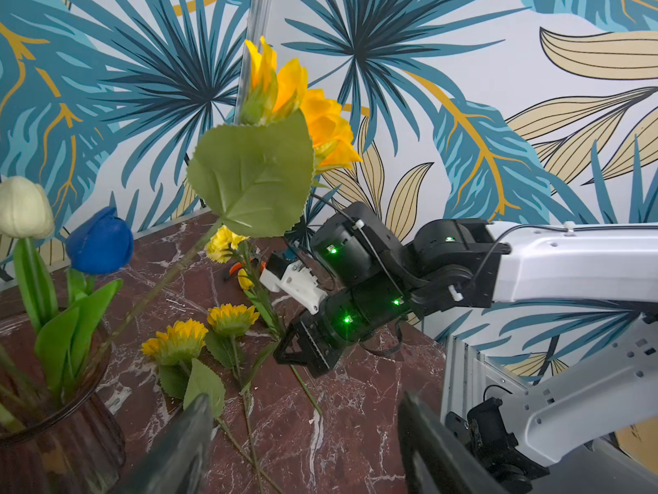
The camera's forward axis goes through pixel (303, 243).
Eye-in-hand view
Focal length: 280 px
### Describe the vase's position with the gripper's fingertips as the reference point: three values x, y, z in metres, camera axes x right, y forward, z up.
(-0.200, 0.134, -0.113)

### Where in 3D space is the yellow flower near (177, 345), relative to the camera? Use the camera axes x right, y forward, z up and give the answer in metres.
(-0.188, 0.410, -0.139)

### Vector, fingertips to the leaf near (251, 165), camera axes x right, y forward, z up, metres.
(-0.029, 0.055, 0.091)

